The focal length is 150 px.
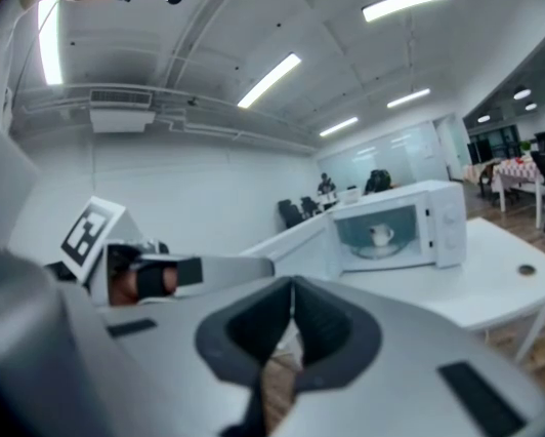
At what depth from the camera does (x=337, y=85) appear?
296.5cm

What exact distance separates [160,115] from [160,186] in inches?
47.40

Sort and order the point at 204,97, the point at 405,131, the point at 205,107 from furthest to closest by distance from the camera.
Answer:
the point at 405,131 > the point at 205,107 > the point at 204,97

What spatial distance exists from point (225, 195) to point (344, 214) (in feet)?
10.149

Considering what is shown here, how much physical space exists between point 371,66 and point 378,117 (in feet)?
6.894

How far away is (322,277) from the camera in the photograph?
46.1cm

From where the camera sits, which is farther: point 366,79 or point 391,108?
point 391,108

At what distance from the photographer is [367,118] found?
4085mm

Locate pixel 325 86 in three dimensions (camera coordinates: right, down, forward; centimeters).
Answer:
(128.8, -338.6, 300.4)

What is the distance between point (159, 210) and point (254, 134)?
258.1 centimetres

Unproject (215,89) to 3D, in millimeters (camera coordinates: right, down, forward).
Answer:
(-1272, -2630, 2544)

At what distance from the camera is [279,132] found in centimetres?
414.1

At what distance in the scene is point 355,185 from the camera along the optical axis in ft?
15.779

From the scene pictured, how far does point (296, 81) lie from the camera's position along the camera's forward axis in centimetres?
276.1

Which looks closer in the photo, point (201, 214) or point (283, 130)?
point (201, 214)

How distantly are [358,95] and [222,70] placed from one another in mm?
3709

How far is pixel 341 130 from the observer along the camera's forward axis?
15.707 ft

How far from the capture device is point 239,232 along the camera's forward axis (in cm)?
333.9

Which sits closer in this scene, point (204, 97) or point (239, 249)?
point (204, 97)

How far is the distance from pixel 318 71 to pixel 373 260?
3.985 metres

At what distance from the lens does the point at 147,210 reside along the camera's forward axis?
2.295m

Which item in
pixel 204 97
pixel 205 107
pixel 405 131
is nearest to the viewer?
pixel 204 97

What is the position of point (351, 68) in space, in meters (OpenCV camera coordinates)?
(1.755, -3.462, 2.311)
